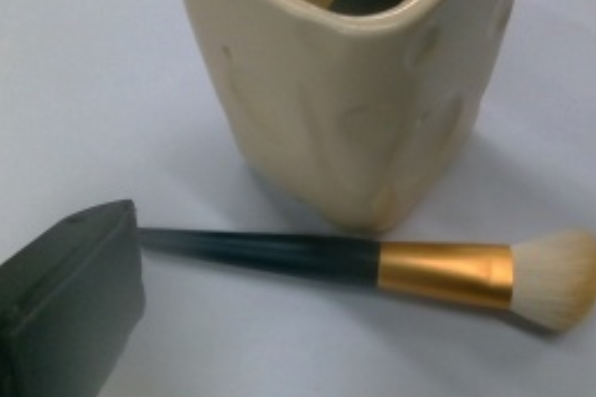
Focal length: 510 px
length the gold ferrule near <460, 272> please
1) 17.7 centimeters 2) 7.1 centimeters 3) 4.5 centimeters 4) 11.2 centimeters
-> 3
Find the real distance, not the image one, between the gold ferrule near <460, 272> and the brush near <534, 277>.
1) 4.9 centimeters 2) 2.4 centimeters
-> 2
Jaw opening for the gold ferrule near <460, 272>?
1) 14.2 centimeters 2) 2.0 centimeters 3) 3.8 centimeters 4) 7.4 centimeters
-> 2
